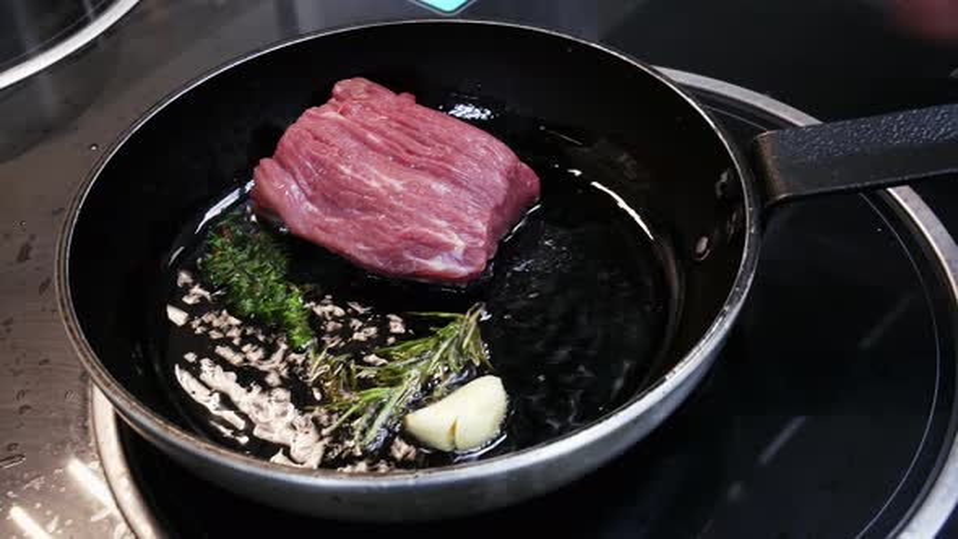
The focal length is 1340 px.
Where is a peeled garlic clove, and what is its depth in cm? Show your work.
Pixel: (461, 416)
Opposite edges: (413, 435), (507, 396)
Span in pixels = sqrt((507 - 413)^2 + (435 - 396)^2) = 102 px
Real span ≈ 3.5 cm
Distance from the camera = focal length * real span / span in pixels = 1340 * 3.5 / 102 = 46.0 cm
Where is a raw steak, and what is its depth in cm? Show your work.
Pixel: (395, 185)
Opposite edges: (265, 159), (522, 211)
Span in pixels = sqrt((522 - 265)^2 + (211 - 159)^2) = 262 px
Real span ≈ 10.6 cm
Distance from the camera = focal length * real span / span in pixels = 1340 * 10.6 / 262 = 54.2 cm
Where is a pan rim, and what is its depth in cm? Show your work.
Pixel: (421, 476)
Opposite edges: (70, 340), (747, 291)
Span in pixels = sqrt((747 - 70)^2 + (340 - 291)^2) = 679 px
Real span ≈ 21.0 cm
Distance from the camera = focal length * real span / span in pixels = 1340 * 21.0 / 679 = 41.4 cm
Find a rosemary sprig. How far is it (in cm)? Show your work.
Pixel: (400, 375)
Opposite edges: (325, 431), (479, 333)
Span in pixels = sqrt((479 - 325)^2 + (431 - 333)^2) = 183 px
Real span ≈ 6.6 cm
Distance from the camera = focal length * real span / span in pixels = 1340 * 6.6 / 183 = 48.3 cm
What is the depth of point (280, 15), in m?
0.68
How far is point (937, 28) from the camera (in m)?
0.65
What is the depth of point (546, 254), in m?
0.54
